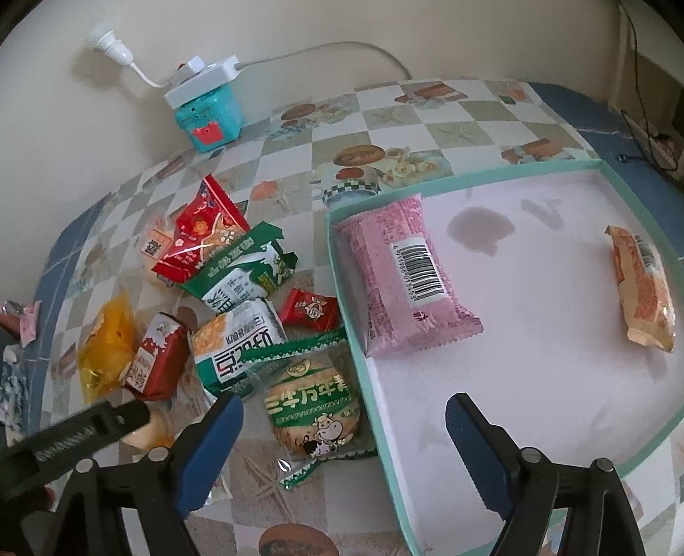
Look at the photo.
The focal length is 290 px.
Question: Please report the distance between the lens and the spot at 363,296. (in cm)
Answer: 16.7

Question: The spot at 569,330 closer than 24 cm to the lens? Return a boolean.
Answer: true

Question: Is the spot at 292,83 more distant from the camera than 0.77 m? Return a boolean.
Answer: false

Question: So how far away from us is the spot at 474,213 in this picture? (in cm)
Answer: 21.4

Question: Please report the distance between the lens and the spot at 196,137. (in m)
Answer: 0.361

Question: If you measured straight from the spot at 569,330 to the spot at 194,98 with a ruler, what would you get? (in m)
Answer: 0.502

